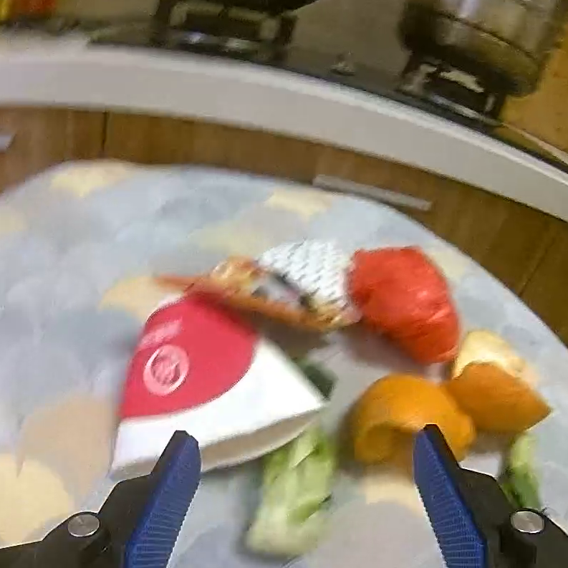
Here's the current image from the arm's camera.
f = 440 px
Operator: How far is the red plastic bag located at (398,288) to the steel pot located at (489,13)?
A. 2.4 inches B. 10.8 inches C. 5.1 inches D. 22.7 inches
Robot: D
Operator: The red plastic bag located at (398,288) — how wide is it in reality?
A. 1.3 inches B. 2.3 inches
Robot: B
Operator: Estimate the distance between the camera and the red plastic bag located at (398,288).
A. 10.5 inches B. 5.2 inches
Robot: A
